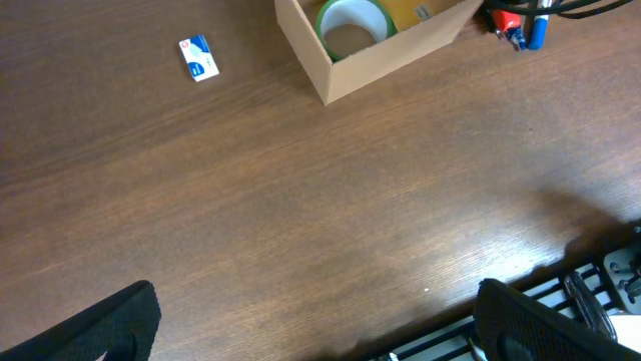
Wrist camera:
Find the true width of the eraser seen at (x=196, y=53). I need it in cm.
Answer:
~3.0 cm
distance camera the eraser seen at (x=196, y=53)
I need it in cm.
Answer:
~39.9 cm
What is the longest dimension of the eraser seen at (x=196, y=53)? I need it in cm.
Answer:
~5.4 cm
